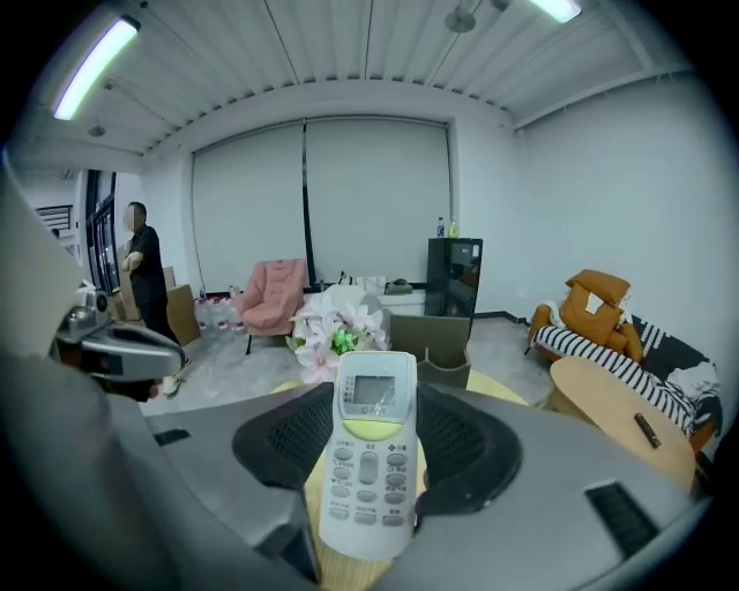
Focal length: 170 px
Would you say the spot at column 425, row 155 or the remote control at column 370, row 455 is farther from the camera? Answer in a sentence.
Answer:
Seen from the camera, of the spot at column 425, row 155 and the remote control at column 370, row 455 the further one is the spot at column 425, row 155.
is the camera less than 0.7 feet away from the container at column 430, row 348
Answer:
no
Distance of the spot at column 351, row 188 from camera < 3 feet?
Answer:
no
